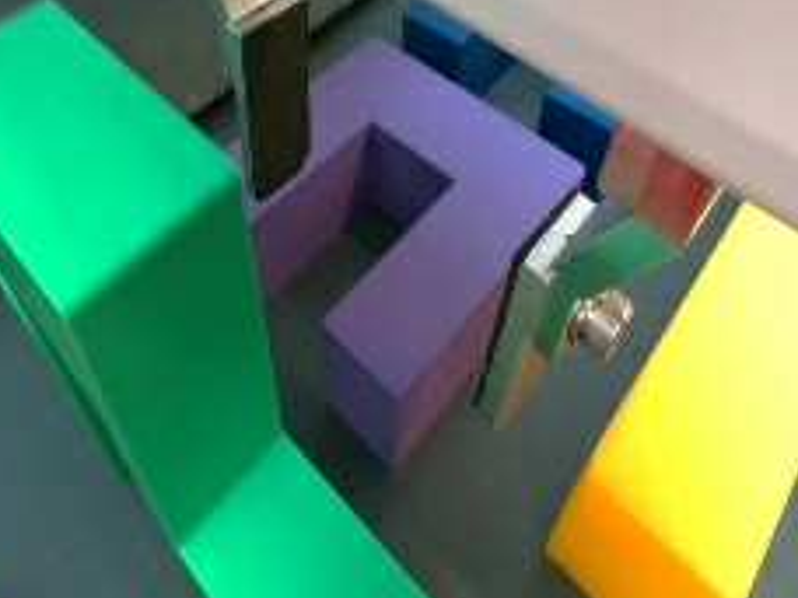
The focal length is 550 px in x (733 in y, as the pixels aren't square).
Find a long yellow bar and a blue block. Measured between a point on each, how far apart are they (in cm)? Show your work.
Long yellow bar: pixel (677, 512), depth ≈ 12.2 cm
Blue block: pixel (442, 43), depth ≈ 22.9 cm
Offset in the image plane ≈ 13.2 cm
Depth offset = 22.9 − 12.2 = 10.7 cm
Straight-line distance = √(offset in the image plane² + depth offset²) = √(13.2² + 10.7²) = 17.0 cm
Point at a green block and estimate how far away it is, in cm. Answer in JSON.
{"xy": [117, 229], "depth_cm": 7.7}
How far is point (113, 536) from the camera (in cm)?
16.3
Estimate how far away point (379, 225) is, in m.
0.22
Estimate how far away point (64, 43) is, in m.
0.10
